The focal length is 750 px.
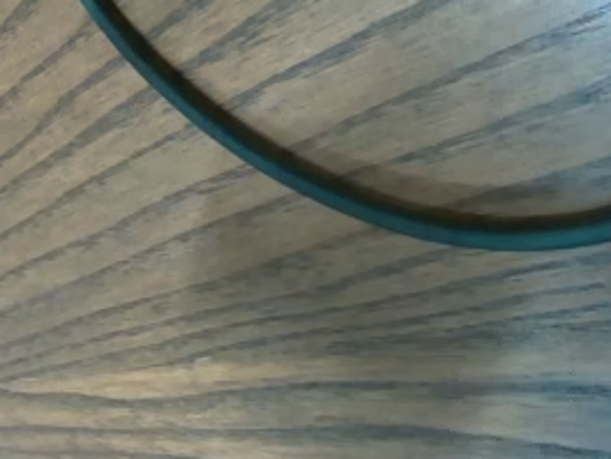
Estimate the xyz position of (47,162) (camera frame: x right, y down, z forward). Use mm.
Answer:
(-54, -14, 155)

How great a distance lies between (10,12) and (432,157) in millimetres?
94

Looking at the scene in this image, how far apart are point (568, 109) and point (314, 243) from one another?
0.151ft

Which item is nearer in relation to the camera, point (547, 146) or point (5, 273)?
point (547, 146)

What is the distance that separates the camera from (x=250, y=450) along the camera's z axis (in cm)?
14.8

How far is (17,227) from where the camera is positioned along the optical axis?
6.69 inches

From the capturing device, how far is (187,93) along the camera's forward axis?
12.5 cm

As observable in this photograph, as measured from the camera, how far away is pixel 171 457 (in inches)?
6.47

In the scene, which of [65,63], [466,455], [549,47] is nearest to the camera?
[549,47]

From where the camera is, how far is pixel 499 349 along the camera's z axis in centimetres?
10.8

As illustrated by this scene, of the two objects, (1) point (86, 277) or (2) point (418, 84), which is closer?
(2) point (418, 84)

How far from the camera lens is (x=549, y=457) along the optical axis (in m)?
0.110

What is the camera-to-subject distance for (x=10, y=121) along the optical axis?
0.516ft

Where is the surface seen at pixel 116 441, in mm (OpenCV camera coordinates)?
(-43, 48, 175)

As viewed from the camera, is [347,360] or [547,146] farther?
[347,360]

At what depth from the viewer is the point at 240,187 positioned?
0.411 feet

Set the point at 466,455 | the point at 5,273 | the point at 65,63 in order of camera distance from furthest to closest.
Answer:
the point at 5,273, the point at 65,63, the point at 466,455

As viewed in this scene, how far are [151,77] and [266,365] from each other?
55 mm

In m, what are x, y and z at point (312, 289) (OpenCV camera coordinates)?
(0.001, 0.010, 0.124)

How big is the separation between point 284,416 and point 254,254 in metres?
0.031

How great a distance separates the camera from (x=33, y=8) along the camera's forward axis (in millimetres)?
141

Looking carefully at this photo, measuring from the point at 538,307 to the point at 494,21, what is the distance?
0.038 metres

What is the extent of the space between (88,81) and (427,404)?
0.083 m
